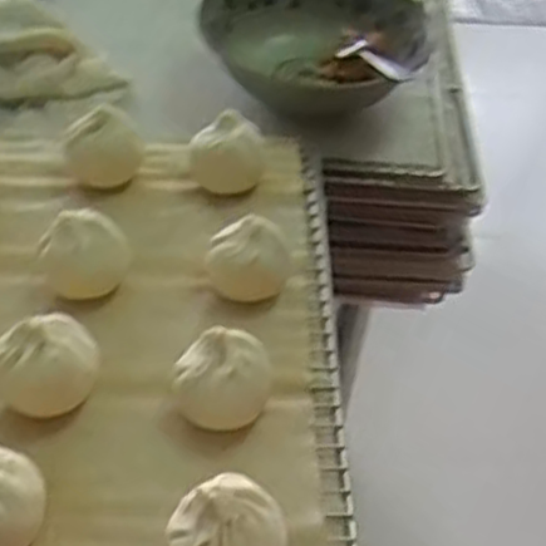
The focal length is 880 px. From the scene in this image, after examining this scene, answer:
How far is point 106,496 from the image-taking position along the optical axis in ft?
1.44

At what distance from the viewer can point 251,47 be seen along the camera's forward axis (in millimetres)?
769

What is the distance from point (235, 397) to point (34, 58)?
40.6 cm

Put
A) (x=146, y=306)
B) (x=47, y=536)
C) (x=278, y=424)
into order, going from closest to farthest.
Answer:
(x=47, y=536)
(x=278, y=424)
(x=146, y=306)

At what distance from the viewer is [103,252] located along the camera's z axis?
0.53 m

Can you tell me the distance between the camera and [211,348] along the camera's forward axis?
460mm

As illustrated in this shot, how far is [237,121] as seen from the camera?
0.60 m

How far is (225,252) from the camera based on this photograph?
0.53 m

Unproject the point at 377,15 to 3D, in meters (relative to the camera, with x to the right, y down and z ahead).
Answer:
(0.093, -0.229, 0.781)

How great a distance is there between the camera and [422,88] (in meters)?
0.80

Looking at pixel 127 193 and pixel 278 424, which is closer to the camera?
pixel 278 424

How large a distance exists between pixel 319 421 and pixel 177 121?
36.0cm

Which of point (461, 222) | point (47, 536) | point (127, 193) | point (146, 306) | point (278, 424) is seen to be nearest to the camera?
point (47, 536)

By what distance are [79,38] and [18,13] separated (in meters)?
0.05

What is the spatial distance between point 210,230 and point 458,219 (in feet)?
0.80

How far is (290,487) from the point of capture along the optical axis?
449 mm

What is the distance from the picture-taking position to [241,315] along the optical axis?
0.53 m

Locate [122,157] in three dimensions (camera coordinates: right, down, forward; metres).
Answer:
(-0.101, -0.077, 0.592)

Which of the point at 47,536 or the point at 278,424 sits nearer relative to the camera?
the point at 47,536

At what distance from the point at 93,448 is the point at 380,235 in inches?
14.16

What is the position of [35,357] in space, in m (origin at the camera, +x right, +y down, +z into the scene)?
(-0.121, 0.043, 0.453)

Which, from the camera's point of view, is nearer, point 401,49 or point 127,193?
point 127,193

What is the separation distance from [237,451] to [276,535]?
0.08 meters
